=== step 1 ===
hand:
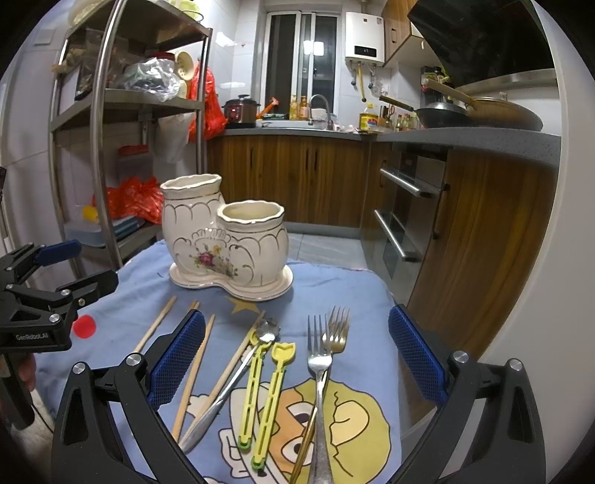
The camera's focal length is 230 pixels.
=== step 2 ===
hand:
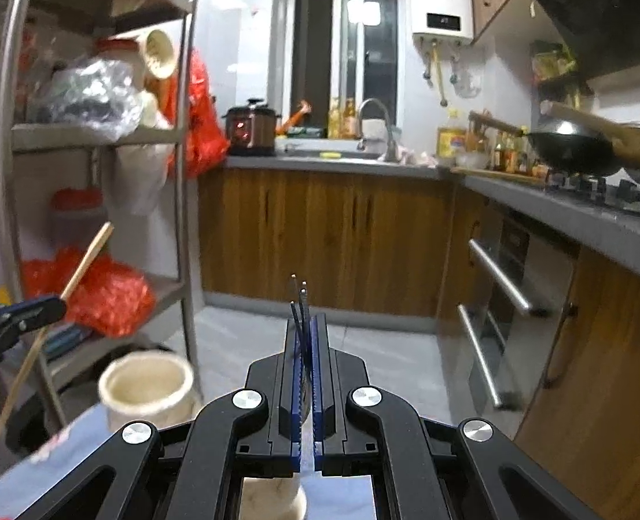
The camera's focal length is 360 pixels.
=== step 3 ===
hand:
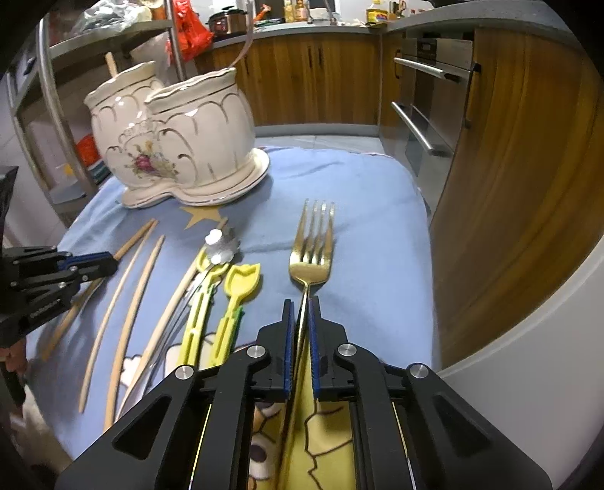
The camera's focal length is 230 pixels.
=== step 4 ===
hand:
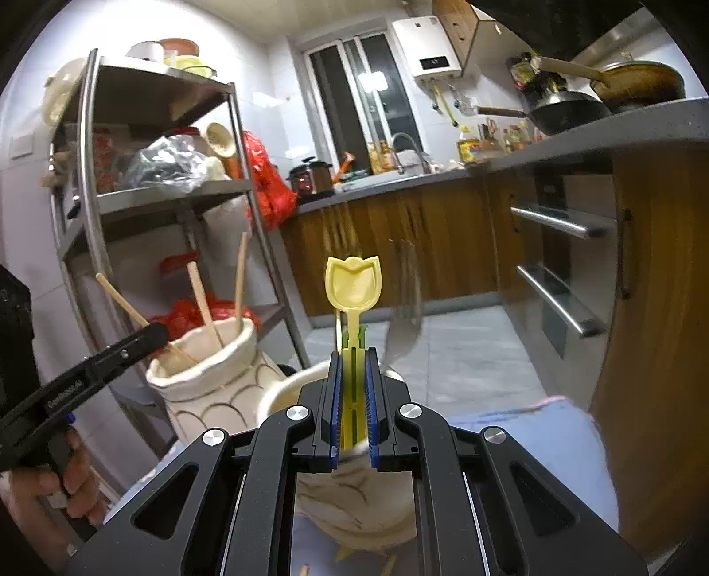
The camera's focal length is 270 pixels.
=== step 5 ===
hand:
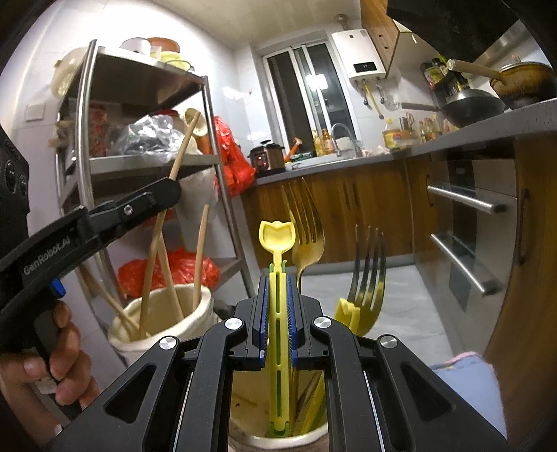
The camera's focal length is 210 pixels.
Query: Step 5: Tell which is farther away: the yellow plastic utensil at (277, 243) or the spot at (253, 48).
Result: The spot at (253, 48).
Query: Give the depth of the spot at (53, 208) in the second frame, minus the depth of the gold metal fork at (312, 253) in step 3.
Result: 61.2 centimetres.
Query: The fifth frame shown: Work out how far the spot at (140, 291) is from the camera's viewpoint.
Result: 50.9 centimetres.
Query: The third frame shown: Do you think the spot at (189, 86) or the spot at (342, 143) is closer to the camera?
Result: The spot at (189, 86).
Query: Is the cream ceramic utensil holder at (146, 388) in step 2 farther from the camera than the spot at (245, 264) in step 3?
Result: Yes.
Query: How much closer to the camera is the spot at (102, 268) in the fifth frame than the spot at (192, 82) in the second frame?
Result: 91.5 centimetres.
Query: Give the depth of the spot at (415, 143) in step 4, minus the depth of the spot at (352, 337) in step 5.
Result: 169.7 centimetres.
